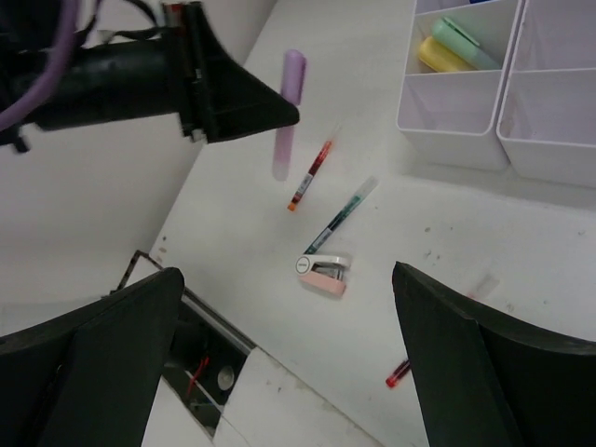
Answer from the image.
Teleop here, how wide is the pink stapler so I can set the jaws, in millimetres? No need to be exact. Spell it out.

Thirty-eight millimetres.

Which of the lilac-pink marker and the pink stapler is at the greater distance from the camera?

The pink stapler.

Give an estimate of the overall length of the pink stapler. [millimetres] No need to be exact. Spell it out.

Fifty-seven millimetres.

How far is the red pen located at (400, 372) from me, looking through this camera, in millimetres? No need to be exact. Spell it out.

Three hundred forty-five millimetres.

